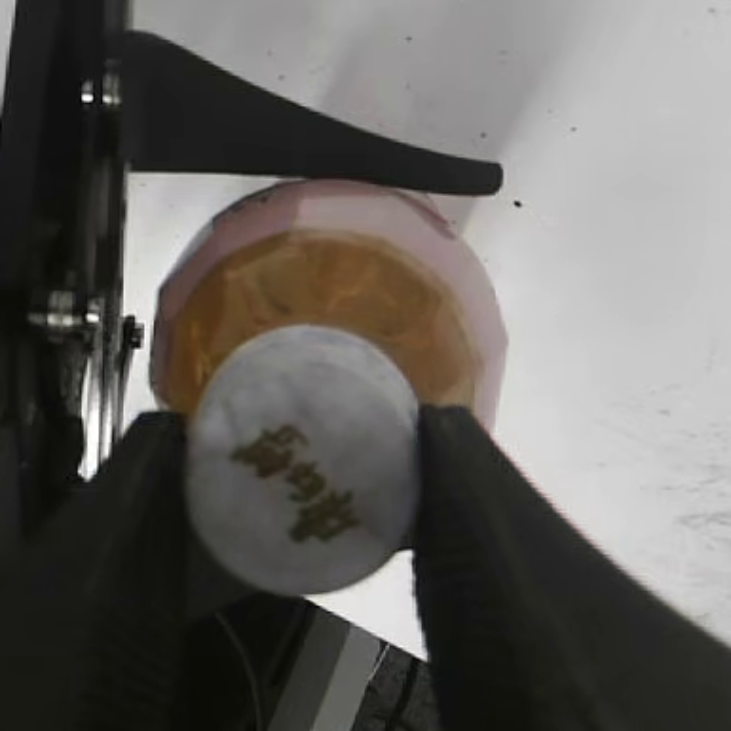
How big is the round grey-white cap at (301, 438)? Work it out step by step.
Physical size: about 3.2 cm
Endpoints: (301, 325), (301, 595)
Size in pixels = 595 - 325 = 270 px
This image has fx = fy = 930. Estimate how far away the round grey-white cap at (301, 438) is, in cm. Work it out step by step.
Distance from the camera = focal length * physical size / size in pixels = 930 * 3.2 / 270 = 11.0 cm
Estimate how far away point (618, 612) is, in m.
0.075
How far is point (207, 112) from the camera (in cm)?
15.5
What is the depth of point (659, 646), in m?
0.070
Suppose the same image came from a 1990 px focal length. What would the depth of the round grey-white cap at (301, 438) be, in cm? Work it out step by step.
Distance from the camera = focal length * physical size / size in pixels = 1990 * 3.2 / 270 = 23.6 cm
